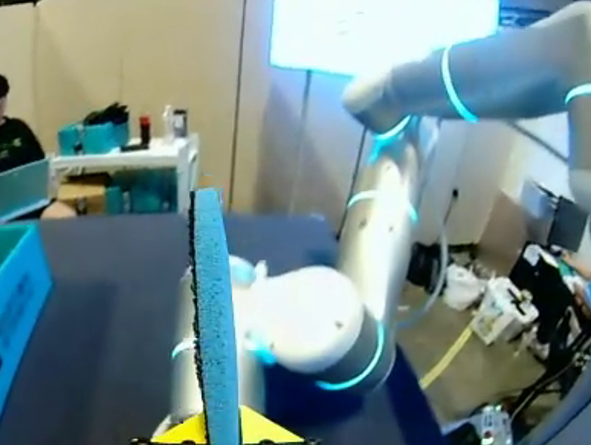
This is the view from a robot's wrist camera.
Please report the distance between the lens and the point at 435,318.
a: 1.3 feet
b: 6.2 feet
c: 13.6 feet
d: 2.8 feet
b
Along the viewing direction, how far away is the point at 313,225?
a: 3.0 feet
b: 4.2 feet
a
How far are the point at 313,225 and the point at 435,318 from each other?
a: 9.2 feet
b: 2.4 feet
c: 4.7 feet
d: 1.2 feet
c
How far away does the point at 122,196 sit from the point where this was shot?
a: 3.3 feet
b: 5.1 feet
b
